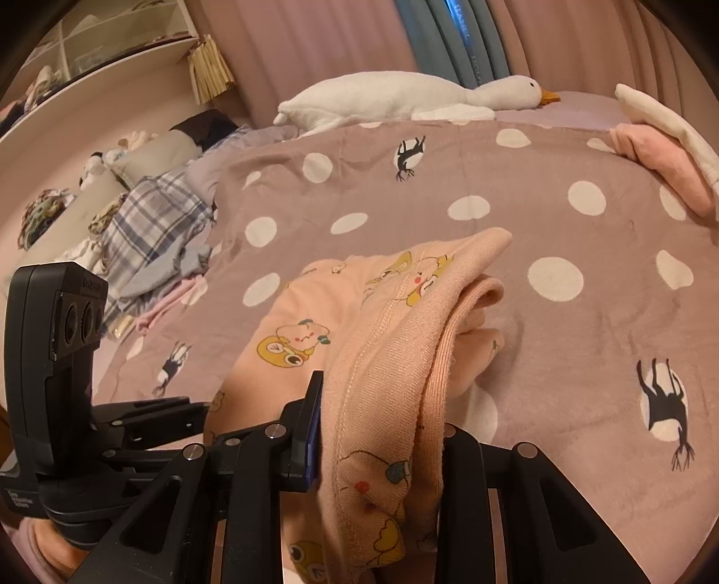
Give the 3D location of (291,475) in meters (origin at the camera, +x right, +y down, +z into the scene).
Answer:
(-0.019, 0.046, 0.066)

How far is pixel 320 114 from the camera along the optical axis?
0.55 meters

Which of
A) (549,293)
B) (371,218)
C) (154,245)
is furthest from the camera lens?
(154,245)

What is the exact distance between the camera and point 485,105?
562 mm

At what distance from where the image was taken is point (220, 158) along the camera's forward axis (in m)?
0.79

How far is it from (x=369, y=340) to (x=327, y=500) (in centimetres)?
5.8

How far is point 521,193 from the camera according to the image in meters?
0.34

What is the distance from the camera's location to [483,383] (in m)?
0.19

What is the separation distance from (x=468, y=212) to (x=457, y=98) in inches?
18.06

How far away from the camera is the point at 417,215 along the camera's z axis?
15.89 inches

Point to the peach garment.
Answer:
(387, 342)

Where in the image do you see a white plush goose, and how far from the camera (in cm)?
[405,97], 50.8 cm

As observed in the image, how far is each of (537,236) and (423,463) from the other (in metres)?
0.33

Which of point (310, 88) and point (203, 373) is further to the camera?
point (310, 88)

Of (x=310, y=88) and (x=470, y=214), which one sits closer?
(x=470, y=214)

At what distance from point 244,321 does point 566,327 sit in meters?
0.38

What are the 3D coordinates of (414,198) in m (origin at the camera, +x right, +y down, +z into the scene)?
(0.093, -0.184, 0.429)

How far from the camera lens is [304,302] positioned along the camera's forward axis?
209 mm

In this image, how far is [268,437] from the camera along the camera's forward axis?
0.07 metres
